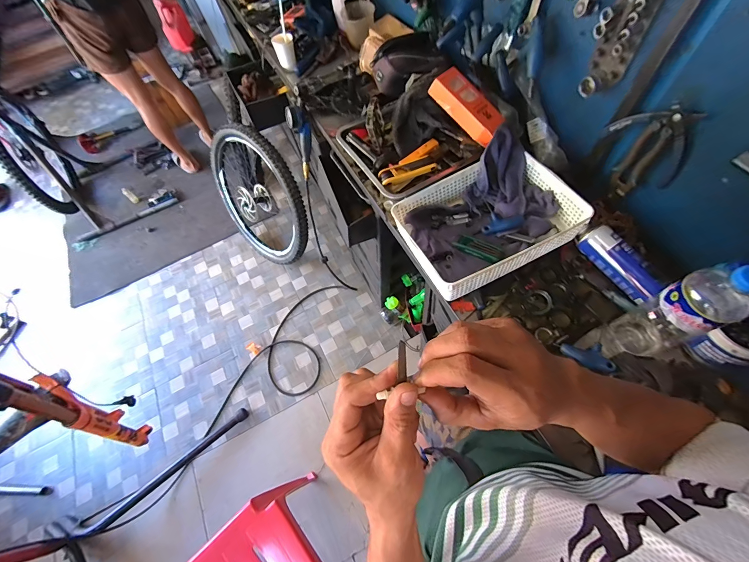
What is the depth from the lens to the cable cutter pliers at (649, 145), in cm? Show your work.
Edges: (613, 194), (706, 113)
Real span across the line of sight ≈ 23.0 cm
Span in pixels = sqrt((706 - 613)^2 + (194 - 113)^2) = 123 px
Focal length ≈ 320 px
Distance from the camera = focal length * real span / span in pixels = 320 * 23.0 / 123 = 59.8 cm
